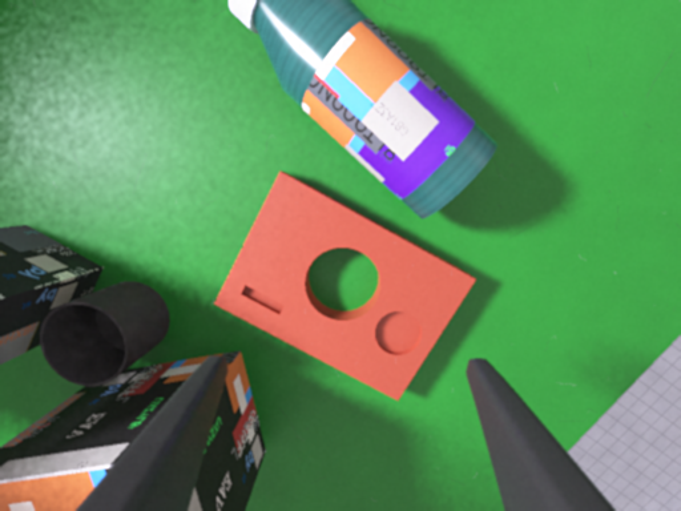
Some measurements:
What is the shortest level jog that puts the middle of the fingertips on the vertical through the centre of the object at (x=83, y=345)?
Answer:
0.148 m
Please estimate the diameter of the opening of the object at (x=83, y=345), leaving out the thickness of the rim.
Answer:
0.045 m
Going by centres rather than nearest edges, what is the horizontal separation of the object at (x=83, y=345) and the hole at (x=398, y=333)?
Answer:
0.171 m
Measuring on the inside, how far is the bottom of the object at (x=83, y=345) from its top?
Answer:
0.039 m
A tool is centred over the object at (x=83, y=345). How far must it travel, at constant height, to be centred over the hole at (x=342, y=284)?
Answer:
0.141 m
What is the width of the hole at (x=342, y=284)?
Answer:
0.044 m
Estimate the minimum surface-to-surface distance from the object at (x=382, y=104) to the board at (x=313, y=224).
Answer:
0.016 m
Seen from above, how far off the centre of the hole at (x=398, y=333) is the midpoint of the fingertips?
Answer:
0.047 m
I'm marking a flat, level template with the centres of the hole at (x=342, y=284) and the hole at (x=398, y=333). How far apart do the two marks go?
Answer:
0.044 m
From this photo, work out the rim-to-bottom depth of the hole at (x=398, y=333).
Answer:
0.005 m
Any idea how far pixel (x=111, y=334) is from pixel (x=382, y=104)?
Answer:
0.219 m
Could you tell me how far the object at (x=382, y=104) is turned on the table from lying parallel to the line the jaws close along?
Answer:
42 deg
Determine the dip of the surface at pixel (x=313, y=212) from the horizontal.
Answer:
0 deg
